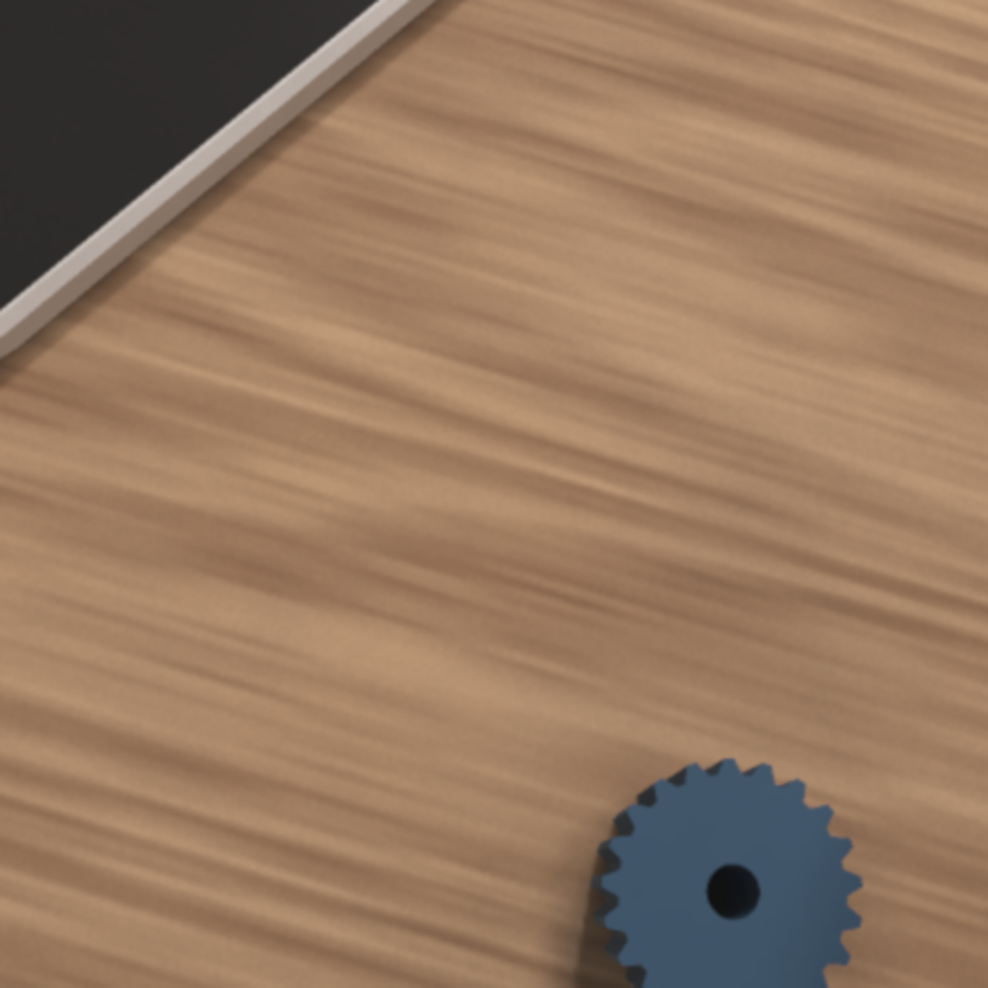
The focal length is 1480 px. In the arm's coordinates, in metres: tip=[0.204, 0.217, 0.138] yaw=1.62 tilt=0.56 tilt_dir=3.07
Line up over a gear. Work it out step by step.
Gear: at (766, 884)
Going straight down, the gripper lands at: (501, 820)
Error right in the picture ≈ 0.028 m
Error up in the picture ≈ -0.007 m
Picture right, in the arm's axes = (cos(yaw), sin(yaw)) = (cos(1.62), sin(1.62)) = (-0.049, 0.999)
Picture up, in the arm's axes = (-sin(yaw), cos(yaw)) = (-0.999, -0.049)
Move = error right × picture right + error up × picture up = 0.028 × (-0.049, 0.999) + (-0.007) × (-0.999, -0.049) = (0.006, 0.028) m
Goal = tip + move = (0.204, 0.217) + (0.006, 0.028) = (0.210, 0.245) m
Length of the move = √(0.006² + 0.028²) = 0.029 m
Lined up to begin with (within 0.02 m)? 0.029 ≥ 0.02, so no
